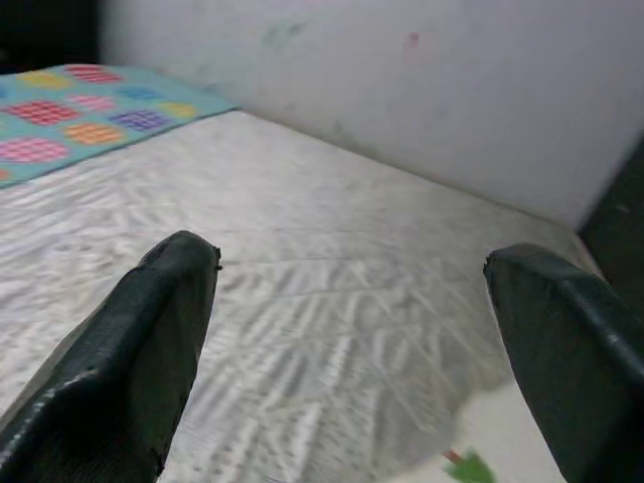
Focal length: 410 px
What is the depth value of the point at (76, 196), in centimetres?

73 centimetres

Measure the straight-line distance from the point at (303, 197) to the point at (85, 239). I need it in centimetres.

46 centimetres

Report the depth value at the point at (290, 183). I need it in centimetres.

100 centimetres

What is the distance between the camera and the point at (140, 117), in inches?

43 inches

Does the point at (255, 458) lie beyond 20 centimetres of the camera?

Yes

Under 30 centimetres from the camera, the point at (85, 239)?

No

